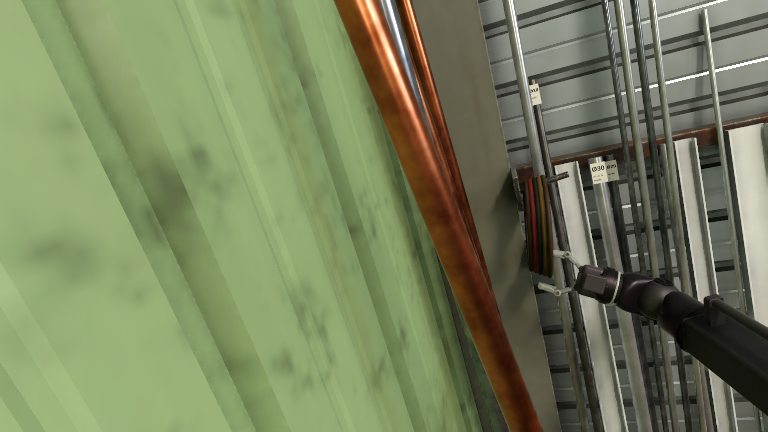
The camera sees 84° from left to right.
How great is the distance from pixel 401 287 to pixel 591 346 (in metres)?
0.58

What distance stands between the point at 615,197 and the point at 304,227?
2.632ft

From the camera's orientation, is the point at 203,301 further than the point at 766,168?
No

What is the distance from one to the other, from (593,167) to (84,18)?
945 mm

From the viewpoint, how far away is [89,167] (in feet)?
0.71

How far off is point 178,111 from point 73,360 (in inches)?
6.45

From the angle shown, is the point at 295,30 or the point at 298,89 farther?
the point at 295,30

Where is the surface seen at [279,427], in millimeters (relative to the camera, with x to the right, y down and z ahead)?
(-82, 166, 334)

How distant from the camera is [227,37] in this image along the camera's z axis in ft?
1.16

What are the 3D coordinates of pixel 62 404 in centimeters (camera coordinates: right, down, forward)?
(-14.1, 8.3, 18.7)

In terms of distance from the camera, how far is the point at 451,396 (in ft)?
2.89

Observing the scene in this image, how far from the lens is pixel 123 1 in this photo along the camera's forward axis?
0.26 m

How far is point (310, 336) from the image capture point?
397mm

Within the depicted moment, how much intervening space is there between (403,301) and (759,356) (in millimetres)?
482

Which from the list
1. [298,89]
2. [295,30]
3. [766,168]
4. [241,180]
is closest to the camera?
[241,180]

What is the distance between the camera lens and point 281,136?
0.41m

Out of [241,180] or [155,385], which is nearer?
[155,385]

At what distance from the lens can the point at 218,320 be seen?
0.30 metres

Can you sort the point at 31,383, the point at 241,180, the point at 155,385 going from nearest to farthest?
the point at 31,383
the point at 155,385
the point at 241,180

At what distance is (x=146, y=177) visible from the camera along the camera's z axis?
270 mm

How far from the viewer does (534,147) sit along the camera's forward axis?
90.3 centimetres

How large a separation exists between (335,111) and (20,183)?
0.40 m

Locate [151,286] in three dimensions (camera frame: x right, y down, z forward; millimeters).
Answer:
(-131, 40, 239)
